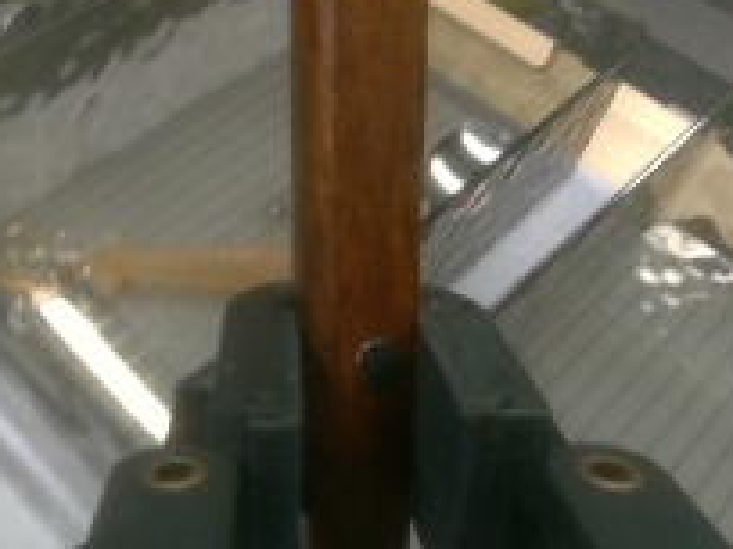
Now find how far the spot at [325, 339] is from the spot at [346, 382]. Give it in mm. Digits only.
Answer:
5
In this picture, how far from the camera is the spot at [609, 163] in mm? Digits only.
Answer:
389
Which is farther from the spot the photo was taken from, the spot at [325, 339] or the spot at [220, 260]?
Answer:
spot at [220, 260]
